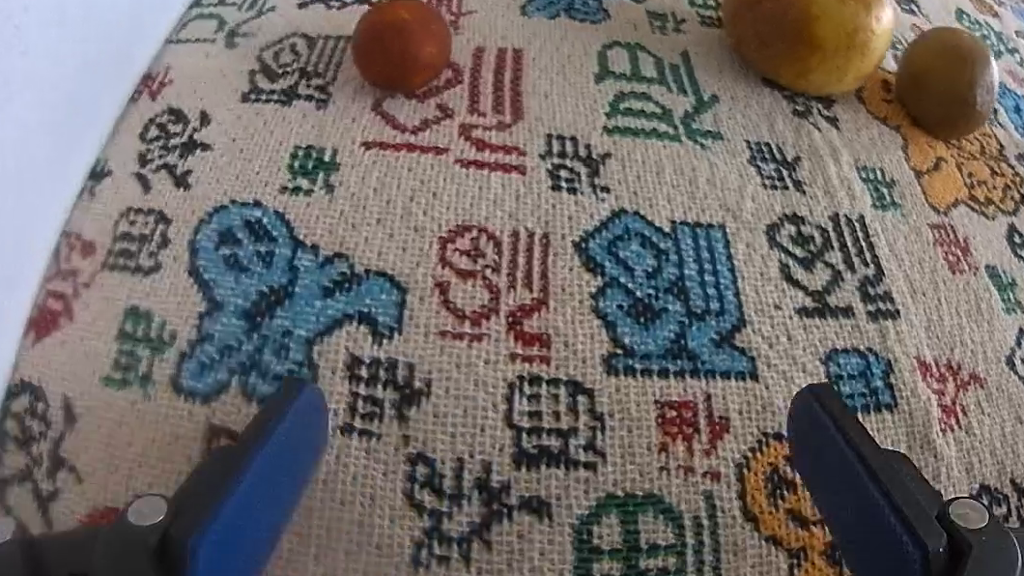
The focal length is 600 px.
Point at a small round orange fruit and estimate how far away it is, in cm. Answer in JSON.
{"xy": [403, 43], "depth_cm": 16.5}
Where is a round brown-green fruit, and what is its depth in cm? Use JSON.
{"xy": [945, 83], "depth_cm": 19.8}
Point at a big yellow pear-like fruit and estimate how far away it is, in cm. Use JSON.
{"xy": [805, 17], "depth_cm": 18.3}
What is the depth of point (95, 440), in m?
0.099
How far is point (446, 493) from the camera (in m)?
0.111
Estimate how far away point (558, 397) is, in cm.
12.8
